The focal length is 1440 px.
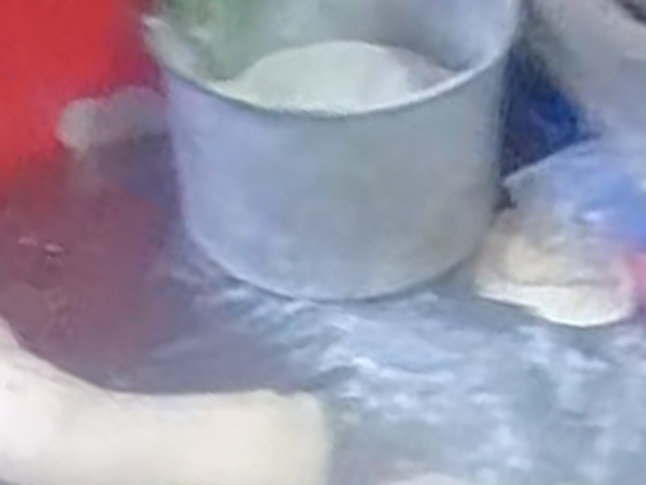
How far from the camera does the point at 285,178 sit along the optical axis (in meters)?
0.793

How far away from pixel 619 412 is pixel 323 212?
0.196 m

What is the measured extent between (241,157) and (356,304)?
4.53 inches

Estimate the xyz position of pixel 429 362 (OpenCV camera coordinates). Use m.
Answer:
(0.061, 0.068, 0.817)

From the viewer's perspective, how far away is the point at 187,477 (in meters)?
0.729

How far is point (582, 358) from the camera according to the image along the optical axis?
2.664 ft

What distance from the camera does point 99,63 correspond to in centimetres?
97.8

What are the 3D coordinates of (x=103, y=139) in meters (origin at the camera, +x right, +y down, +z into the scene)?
(-0.150, -0.070, 0.989)

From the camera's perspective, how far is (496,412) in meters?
0.777

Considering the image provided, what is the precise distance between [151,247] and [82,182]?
92mm

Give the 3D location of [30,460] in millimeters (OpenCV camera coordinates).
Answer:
(-155, 116, 758)

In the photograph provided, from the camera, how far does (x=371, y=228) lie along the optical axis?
2.621 feet

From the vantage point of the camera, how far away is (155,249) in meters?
0.910

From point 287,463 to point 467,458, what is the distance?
0.311 feet

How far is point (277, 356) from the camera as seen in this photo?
843mm

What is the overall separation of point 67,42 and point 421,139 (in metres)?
0.309

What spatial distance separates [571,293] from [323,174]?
6.57 inches

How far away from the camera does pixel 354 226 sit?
801 millimetres
